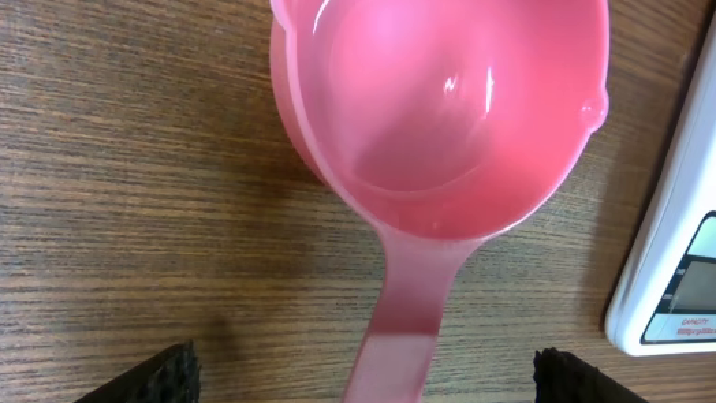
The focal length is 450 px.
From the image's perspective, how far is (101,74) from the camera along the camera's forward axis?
92mm

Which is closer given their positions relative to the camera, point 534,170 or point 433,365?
point 534,170

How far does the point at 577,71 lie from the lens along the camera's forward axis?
0.323ft

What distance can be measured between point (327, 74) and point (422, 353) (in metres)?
0.066

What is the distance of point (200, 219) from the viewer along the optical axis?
0.343 ft

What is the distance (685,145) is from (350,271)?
12.6 centimetres

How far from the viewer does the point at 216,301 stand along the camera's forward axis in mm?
110

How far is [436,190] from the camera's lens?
4.36 inches

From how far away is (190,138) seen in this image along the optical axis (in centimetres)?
10.0

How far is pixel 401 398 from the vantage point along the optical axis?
96 mm

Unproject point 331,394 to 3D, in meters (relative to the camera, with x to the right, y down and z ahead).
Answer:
(-0.008, 0.057, 0.130)

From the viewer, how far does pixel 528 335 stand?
0.157 meters

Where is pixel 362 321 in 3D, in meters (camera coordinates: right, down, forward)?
(0.002, 0.035, 0.129)

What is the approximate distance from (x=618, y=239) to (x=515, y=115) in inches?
3.53

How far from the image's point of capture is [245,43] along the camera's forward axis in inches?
3.94

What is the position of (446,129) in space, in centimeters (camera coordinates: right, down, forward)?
(2.3, -1.9, 11.5)

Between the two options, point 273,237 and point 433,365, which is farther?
point 433,365

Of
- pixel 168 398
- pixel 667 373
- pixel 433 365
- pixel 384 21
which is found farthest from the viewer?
pixel 667 373

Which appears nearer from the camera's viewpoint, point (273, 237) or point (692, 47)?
point (273, 237)

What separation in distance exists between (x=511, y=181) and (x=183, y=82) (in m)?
0.077

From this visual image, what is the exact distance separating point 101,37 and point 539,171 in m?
0.096

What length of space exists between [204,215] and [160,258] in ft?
0.046

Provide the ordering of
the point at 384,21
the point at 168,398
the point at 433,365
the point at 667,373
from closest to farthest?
the point at 168,398 < the point at 384,21 < the point at 433,365 < the point at 667,373
